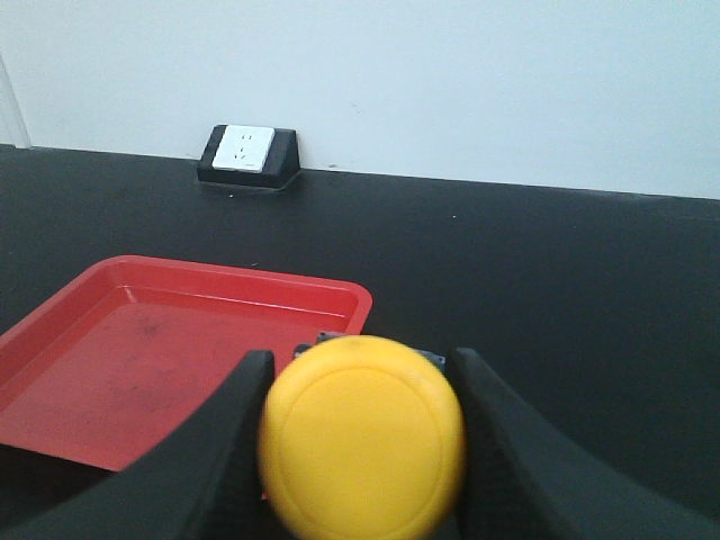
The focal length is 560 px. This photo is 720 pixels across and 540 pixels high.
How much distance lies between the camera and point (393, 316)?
590mm

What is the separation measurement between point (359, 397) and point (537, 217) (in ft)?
2.373

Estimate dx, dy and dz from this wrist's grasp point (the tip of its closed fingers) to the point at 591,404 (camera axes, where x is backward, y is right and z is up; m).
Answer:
(-0.359, 0.199, -0.100)

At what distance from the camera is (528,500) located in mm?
71

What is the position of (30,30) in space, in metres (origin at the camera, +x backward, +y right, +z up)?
(-0.976, -0.568, 0.386)

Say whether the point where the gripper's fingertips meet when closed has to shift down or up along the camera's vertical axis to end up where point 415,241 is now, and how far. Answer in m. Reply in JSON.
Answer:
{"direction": "up", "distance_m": 0.044}

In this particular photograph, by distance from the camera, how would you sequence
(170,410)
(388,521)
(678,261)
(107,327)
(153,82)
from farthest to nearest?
(153,82) → (678,261) → (107,327) → (170,410) → (388,521)

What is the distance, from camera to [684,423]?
458 mm

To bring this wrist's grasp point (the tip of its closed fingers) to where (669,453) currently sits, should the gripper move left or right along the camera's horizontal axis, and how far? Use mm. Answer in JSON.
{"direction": "right", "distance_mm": 241}

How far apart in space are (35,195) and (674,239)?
3.088 ft

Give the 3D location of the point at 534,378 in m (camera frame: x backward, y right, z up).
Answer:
(-0.507, 0.161, -0.115)

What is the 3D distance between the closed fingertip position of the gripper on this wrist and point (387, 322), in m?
0.464

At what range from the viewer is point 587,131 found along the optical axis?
80.4 cm

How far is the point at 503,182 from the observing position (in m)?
0.875

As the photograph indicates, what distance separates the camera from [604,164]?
2.695 feet

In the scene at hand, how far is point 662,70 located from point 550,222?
244mm

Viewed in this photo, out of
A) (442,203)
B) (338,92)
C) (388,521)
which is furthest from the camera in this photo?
(338,92)

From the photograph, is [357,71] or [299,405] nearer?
[299,405]

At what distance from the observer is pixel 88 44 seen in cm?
95.8

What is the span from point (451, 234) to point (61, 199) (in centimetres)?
60.9

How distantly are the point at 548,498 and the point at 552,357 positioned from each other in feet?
1.626

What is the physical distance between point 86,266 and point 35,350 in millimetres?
177

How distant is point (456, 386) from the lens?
10.9 cm

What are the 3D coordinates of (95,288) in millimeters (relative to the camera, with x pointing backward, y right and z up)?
(-625, -293, -41)

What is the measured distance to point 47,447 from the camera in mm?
416

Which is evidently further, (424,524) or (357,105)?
(357,105)

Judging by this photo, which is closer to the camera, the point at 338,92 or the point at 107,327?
the point at 107,327
